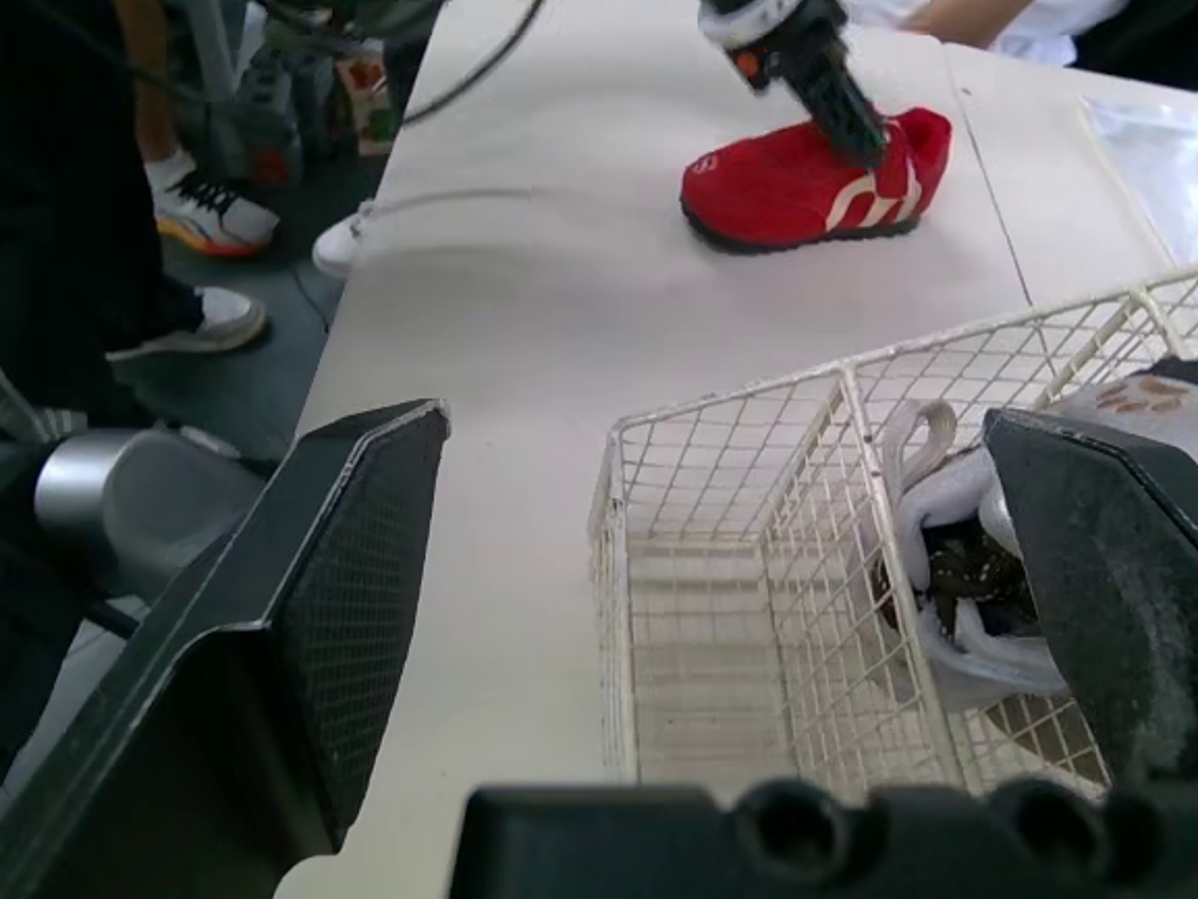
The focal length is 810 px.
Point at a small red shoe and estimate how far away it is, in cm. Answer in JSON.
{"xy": [777, 192], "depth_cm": 40.9}
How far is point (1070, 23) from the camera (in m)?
0.799
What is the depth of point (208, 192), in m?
1.138
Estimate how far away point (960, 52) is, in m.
0.623
